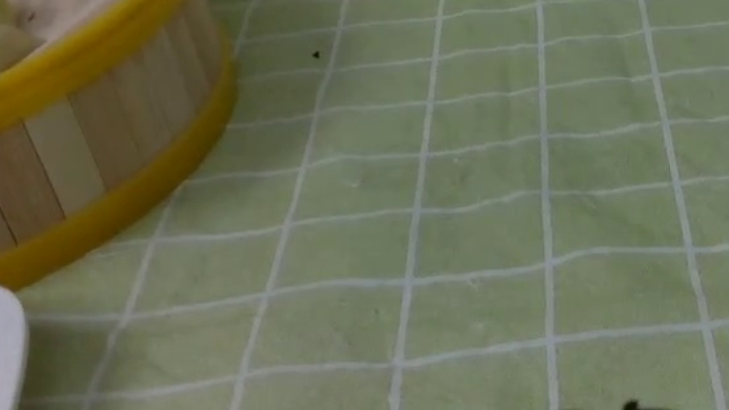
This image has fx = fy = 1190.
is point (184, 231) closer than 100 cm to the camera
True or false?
true
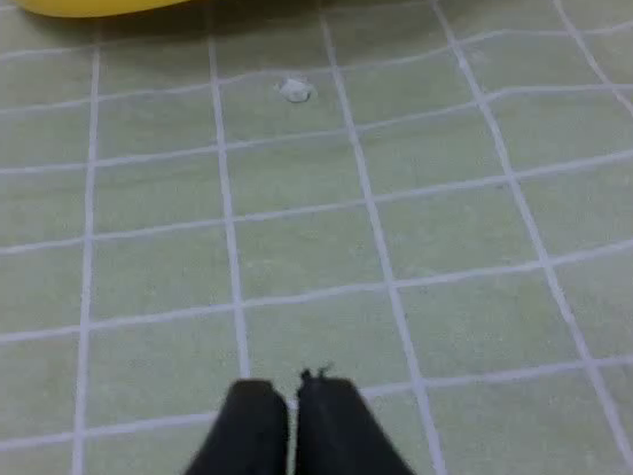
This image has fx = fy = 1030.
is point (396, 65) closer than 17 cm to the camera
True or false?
false
